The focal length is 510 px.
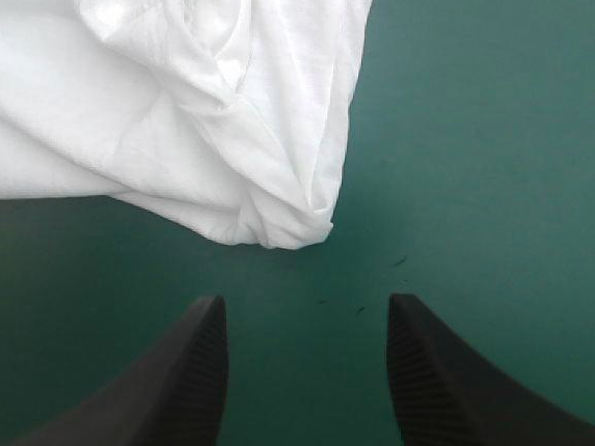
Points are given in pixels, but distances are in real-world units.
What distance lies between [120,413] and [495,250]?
0.725 feet

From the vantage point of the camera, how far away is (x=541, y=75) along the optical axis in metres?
0.246

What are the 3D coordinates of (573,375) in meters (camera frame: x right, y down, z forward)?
(0.139, 0.077, 0.265)

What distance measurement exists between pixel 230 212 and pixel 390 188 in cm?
8.0

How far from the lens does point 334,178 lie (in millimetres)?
248

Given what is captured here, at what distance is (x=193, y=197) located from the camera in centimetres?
24.1

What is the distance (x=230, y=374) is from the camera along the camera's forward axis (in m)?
0.270

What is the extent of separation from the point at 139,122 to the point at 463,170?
0.159m

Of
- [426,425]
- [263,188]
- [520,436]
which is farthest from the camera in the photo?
[263,188]

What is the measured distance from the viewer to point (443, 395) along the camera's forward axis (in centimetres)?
8.2

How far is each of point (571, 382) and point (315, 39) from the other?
21.3 cm

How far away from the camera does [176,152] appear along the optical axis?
0.794 ft

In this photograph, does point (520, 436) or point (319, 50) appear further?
point (319, 50)

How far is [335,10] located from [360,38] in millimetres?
18

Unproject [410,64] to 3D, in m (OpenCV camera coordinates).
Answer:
(0.055, -0.077, 0.246)

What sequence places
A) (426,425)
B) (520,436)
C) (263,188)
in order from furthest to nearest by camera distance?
(263,188)
(426,425)
(520,436)

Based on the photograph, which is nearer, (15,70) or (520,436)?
(520,436)

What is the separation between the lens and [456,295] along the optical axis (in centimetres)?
26.1

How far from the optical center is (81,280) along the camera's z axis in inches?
10.45

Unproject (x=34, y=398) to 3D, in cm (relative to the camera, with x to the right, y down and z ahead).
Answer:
(-13.7, 9.2, 27.5)

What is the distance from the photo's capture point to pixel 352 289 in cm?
26.3
